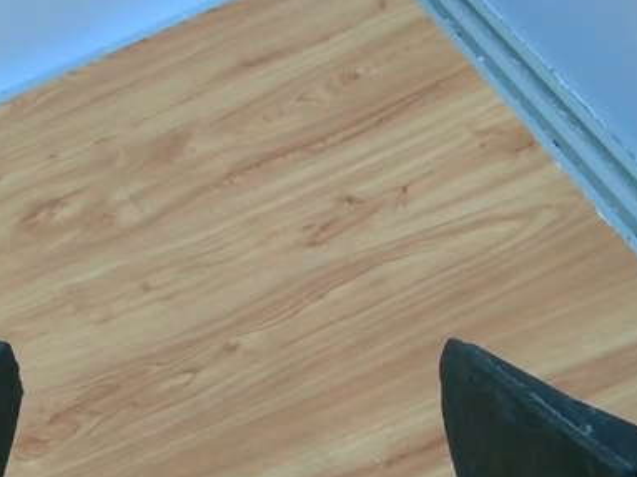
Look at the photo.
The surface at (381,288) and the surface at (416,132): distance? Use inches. 5.4 in
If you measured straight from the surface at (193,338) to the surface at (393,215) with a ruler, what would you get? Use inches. 6.5 in
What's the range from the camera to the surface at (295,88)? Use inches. 23.6 in
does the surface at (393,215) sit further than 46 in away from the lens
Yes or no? no
